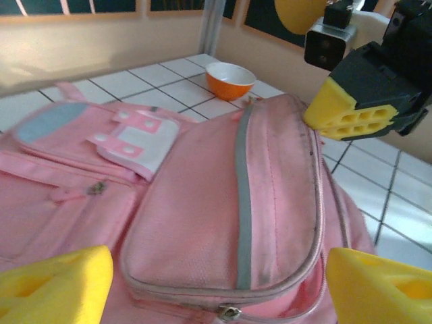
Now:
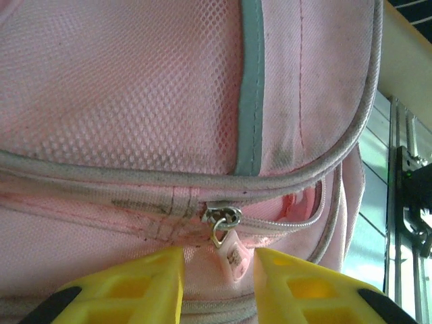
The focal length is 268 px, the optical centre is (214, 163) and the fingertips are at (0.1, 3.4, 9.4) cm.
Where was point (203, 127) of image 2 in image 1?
[221, 265]
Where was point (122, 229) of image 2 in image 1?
[189, 317]
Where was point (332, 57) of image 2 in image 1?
[295, 216]
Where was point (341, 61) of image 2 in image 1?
[300, 218]
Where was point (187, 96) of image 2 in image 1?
[214, 250]
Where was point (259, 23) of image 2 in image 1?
[248, 207]
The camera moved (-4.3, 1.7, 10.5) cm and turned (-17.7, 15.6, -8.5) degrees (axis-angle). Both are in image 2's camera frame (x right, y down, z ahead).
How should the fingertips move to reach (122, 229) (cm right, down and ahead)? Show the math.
In image 1: (189, 317)
Lens distortion: too large to triangulate
Depth by eye ≈ 8.8 cm
Right of the camera = (x − centre x) × depth / focal length = (122 − 214) × 8.8 / 268 = -3.0 cm
Down from the camera = (y − centre y) × depth / focal length = (229 − 163) × 8.8 / 268 = 2.2 cm
From the fingertips = (right, down, depth) − fingertips = (-3.0, 2.2, 8.8) − (0.1, 3.4, 9.4) = (-3.1, -1.2, -0.6) cm
Between the fingers? maybe
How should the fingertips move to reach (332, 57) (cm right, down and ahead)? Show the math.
In image 1: (295, 216)
Lens distortion: small
With the camera's turn undone = (295, 216) rotated by (17.7, -15.6, 8.5) degrees = (217, 137)
Parallax in x = 217 − 332 = -115 px
Pixels from centre = 217 − 214 = 3 px
Depth = (focal length × move right − pixels from centre × move ahead) / parallax = (268 × (-4.3) − 3 × 10.5) / (-115) = (-1152.4 − 31.5) / (-115) = -1183.9 / (-115) = 10.3 cm
Right of the camera = (x − centre x) × depth / focal length = (332 − 214) × 10.3 / 268 = 4.5 cm
Down from the camera = (y − centre y) × depth / focal length = (57 − 163) × 10.3 / 268 = -4.1 cm
From the fingertips = (right, down, depth) − fingertips = (4.5, -4.1, 10.3) − (0.1, 3.4, 9.4) = (4.4, -7.5, 0.9) cm
Between the fingers? no
